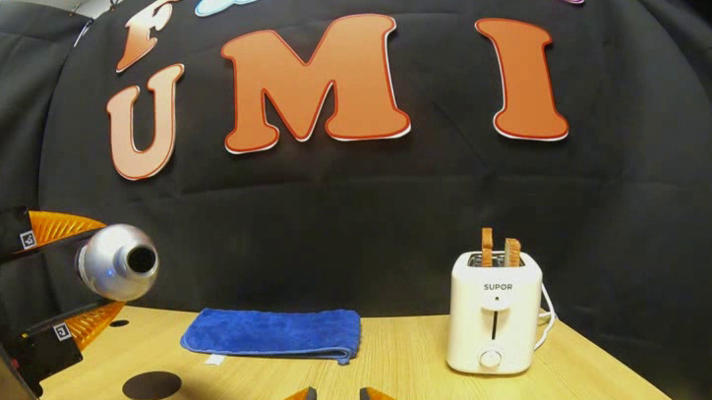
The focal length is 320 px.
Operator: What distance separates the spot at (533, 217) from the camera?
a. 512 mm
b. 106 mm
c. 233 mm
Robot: a.
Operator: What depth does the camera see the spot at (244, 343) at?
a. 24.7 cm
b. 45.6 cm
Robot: b.
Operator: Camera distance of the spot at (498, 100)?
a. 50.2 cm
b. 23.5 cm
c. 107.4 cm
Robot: a.
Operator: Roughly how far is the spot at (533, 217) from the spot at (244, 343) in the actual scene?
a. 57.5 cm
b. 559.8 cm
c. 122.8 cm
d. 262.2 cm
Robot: a.
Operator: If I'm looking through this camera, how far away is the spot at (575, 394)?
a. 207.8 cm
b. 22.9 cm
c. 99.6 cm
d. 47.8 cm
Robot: b.
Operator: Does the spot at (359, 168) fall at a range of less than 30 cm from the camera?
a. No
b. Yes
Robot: a.
